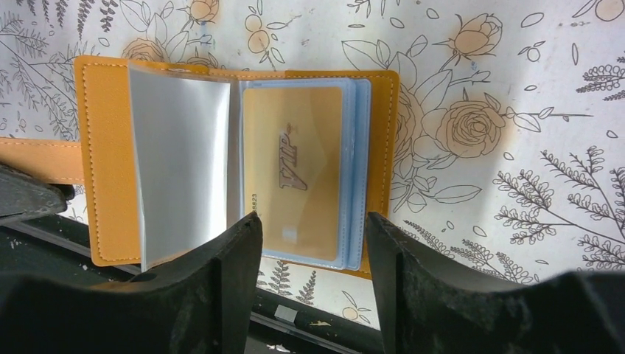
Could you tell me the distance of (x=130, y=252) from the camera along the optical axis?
0.551 ft

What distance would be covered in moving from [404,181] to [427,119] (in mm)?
31

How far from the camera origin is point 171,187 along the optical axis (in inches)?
5.83

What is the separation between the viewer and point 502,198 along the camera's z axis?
14.4 cm

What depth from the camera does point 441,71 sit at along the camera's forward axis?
14.4 cm

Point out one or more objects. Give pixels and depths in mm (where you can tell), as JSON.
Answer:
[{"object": "clear plastic sleeve", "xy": [177, 163]}, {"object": "beige card", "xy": [293, 163], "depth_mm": 157}]

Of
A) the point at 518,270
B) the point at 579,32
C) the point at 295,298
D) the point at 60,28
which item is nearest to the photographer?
the point at 579,32

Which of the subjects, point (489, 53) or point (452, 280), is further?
point (489, 53)

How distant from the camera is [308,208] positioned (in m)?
0.159

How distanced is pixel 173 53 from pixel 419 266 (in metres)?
0.178

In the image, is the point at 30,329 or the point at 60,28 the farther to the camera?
the point at 60,28

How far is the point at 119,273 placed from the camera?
233 millimetres

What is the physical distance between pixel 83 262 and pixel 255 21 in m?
0.218

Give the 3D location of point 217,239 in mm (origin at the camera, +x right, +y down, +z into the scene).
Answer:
(-33, 20, 108)

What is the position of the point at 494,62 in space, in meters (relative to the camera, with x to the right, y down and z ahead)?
(0.077, -0.051, 0.137)

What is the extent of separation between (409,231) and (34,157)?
0.601ft

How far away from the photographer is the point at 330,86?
14.5 centimetres

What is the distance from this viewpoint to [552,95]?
5.20 inches
